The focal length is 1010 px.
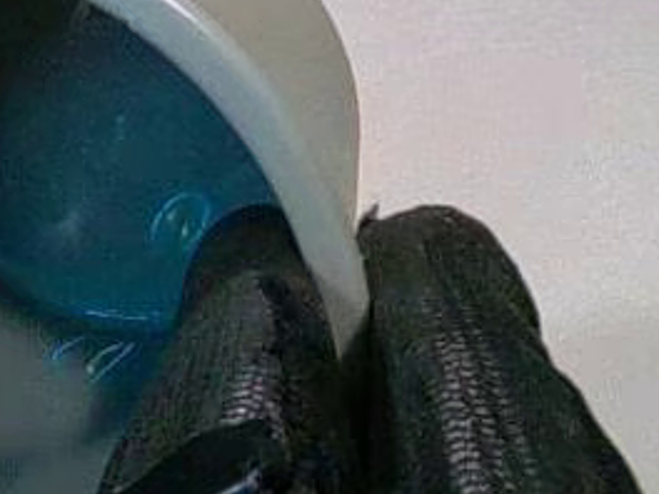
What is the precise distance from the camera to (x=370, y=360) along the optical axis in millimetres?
76

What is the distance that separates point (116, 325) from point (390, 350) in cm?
8.8

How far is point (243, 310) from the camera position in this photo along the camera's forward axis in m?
0.07

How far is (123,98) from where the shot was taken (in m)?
0.14

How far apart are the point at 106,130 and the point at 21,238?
2.1 centimetres

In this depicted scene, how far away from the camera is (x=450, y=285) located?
76 mm

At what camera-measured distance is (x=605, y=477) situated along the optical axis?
65 millimetres

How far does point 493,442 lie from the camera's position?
0.06 m

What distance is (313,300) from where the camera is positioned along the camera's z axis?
0.08 m

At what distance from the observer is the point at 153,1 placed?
7.1 cm

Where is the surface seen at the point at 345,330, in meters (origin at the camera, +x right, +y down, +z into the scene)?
(0.001, 0.006, 0.082)

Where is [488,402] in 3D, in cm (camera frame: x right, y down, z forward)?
(1.0, 1.0, 6.6)

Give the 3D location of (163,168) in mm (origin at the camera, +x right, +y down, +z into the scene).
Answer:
(-24, -12, 146)

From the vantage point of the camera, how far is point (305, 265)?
0.08 meters
